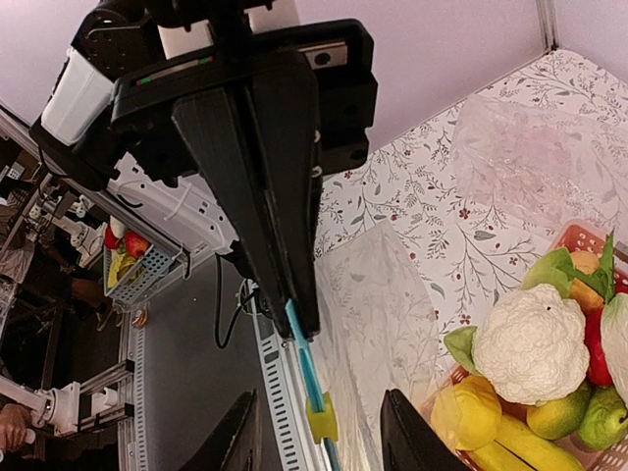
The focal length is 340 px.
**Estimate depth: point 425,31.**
53.5 cm

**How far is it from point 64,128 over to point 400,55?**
56.6 cm

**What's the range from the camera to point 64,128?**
27.4 cm

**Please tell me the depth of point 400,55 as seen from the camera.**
56.3 cm

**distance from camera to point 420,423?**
7.0 cm

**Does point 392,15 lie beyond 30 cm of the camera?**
yes

